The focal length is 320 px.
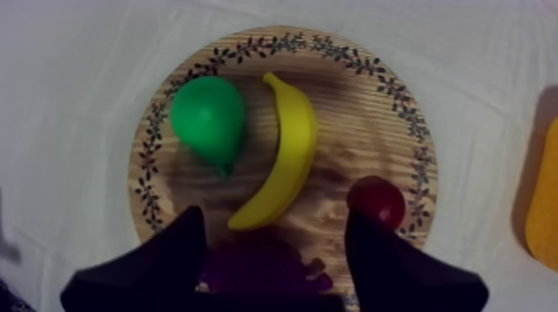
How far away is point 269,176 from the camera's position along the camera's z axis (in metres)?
0.276

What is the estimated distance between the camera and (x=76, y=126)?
12.13 inches

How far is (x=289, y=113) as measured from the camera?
0.278m

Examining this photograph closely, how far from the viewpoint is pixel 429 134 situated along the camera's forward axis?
29.5 cm

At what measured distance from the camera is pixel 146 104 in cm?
30.8

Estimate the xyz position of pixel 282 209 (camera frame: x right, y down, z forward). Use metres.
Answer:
(-0.005, 0.046, 0.282)

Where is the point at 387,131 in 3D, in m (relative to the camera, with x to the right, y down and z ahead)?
(0.095, -0.024, 0.299)

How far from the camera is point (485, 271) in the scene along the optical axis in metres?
0.307

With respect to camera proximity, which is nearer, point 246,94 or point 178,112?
point 178,112

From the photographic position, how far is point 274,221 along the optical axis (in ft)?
1.003

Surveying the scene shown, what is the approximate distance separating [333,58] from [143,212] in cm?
24.1

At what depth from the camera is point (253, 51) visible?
0.300 meters

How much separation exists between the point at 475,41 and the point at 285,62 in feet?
0.730

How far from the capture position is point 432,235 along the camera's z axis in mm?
307

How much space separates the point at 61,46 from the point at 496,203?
549 mm

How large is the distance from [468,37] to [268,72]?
9.15 inches

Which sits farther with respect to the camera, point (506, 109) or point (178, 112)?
point (506, 109)

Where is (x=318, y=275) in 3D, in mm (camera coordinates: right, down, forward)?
(27, 107, 277)

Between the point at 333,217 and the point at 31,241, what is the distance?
1.233ft

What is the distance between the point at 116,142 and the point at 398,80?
0.296m

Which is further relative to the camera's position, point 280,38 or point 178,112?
point 280,38
